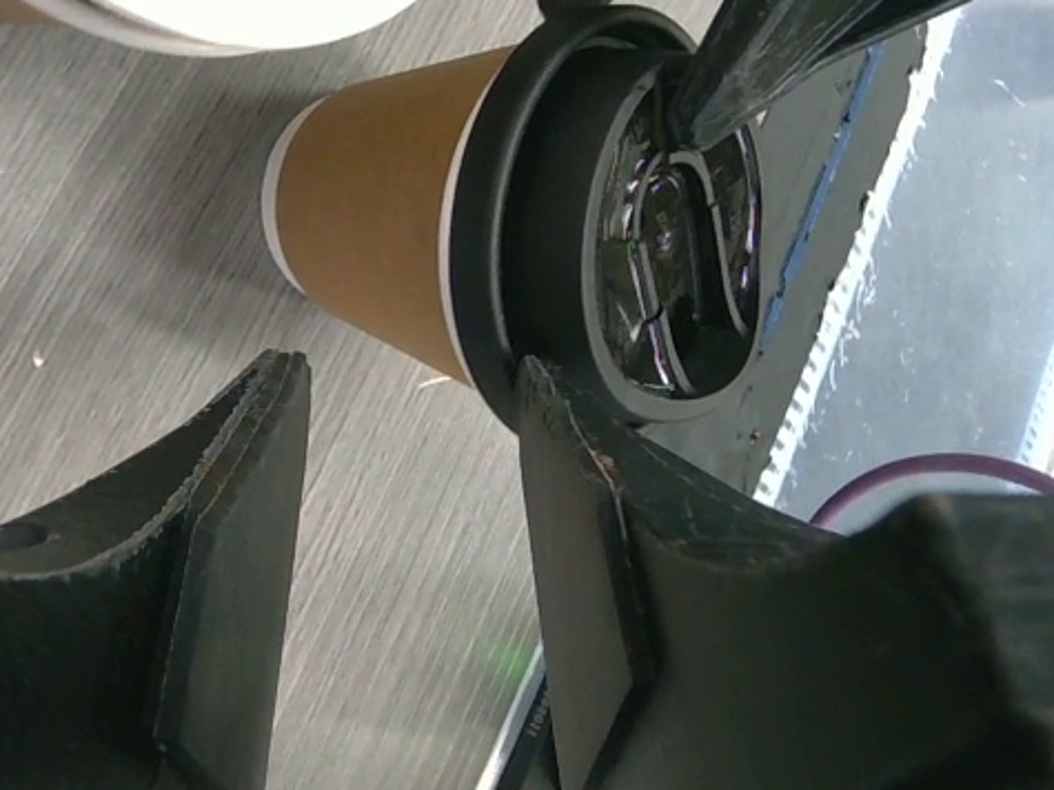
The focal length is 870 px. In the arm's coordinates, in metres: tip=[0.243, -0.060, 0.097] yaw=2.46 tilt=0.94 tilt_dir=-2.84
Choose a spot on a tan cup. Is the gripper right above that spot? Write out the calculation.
Tan cup: at (362, 176)
Going straight down, the gripper lands at: (195, 304)
Error right in the image: about 0.013 m
Error up in the image: about 0.034 m
Image right, in the arm's axes = (cos(yaw), sin(yaw)) = (cos(2.46), sin(2.46)) = (-0.777, 0.630)
Image up, in the arm's axes = (-sin(yaw), cos(yaw)) = (-0.630, -0.777)
Move = error right * image right + error up * image up = 0.013 * (-0.777, 0.630) + 0.034 * (-0.630, -0.777) = (-0.032, -0.018) m
Goal = tip + move = (0.243, -0.060) + (-0.032, -0.018) = (0.211, -0.078) m
Length of the move = sqrt((-0.032)^2 + (-0.018)^2) = 0.037 m
Lined up (within 0.02 m)? 0.037 >= 0.02, so no
